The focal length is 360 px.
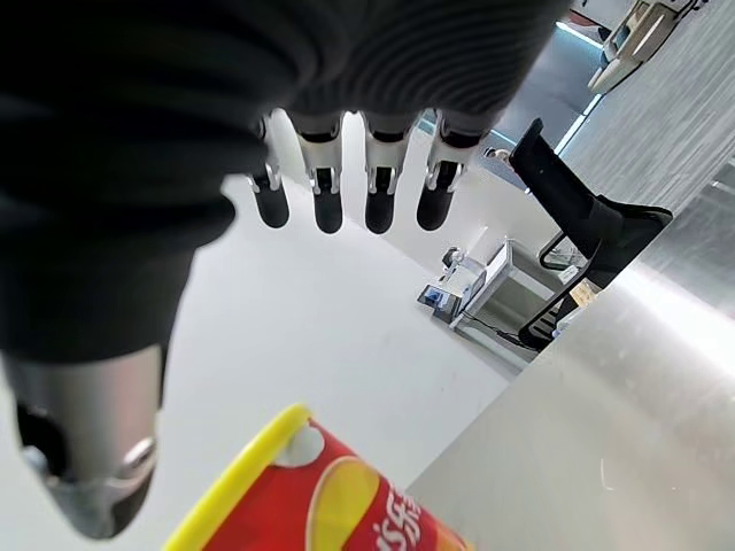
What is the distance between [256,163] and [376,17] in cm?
3.1

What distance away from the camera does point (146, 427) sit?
68 mm

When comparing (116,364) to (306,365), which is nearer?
(116,364)

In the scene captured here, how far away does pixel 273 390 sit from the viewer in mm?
1026

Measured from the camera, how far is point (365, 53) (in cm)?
6.7

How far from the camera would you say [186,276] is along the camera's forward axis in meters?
0.063

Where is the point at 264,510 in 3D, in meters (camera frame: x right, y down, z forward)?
(-0.023, 0.059, 0.099)

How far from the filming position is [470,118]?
93 mm

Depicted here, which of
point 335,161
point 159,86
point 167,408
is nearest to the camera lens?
point 159,86

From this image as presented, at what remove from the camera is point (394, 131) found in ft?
0.446

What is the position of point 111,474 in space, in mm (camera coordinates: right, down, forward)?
(-43, 33, 65)

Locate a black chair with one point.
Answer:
(586, 229)

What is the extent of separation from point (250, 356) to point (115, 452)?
1.070 metres

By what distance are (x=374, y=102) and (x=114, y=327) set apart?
6.8cm

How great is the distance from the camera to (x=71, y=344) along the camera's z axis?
0.054 metres

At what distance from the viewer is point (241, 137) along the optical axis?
5.7 centimetres

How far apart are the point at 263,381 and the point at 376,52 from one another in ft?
3.434

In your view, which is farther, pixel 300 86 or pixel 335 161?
pixel 335 161
